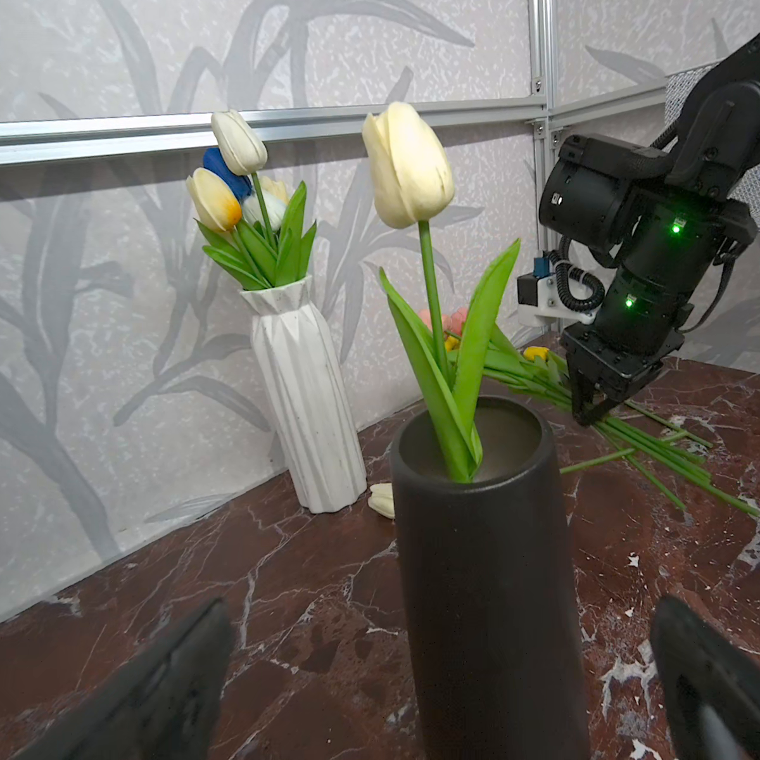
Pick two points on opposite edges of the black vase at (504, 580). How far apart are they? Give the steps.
Physical size ≈ 7.4 cm
Endpoints: (402, 590), (574, 574)
Size in the image = √((574 − 402)² + (590 − 574)²) = 173 px
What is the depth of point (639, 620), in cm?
32.5
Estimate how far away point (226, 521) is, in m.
0.500
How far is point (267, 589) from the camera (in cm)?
40.5
